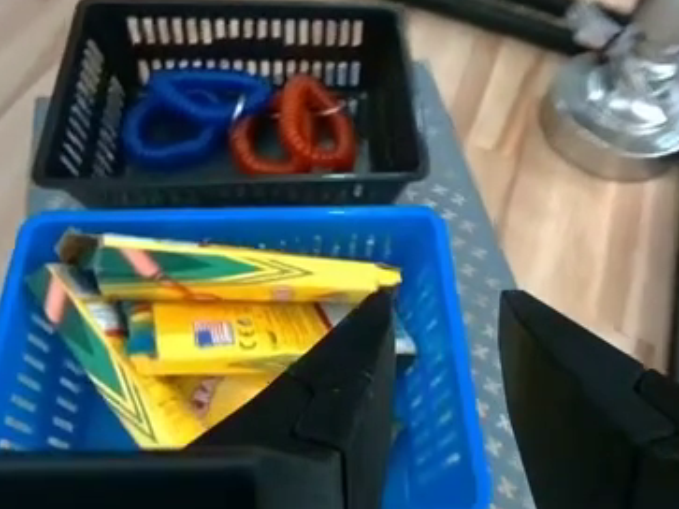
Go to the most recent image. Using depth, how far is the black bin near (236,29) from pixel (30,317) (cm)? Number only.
17.2
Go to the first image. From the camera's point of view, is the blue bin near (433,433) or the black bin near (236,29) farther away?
black bin
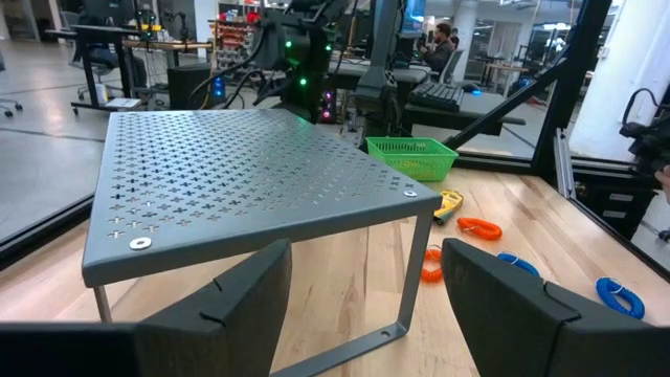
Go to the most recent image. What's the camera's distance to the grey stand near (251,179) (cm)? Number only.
23.5
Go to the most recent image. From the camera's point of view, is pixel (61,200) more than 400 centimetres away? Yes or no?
No
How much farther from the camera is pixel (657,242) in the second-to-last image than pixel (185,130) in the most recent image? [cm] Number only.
14.3
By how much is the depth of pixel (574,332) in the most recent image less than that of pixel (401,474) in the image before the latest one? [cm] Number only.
17.8
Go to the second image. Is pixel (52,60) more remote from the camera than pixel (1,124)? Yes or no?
Yes
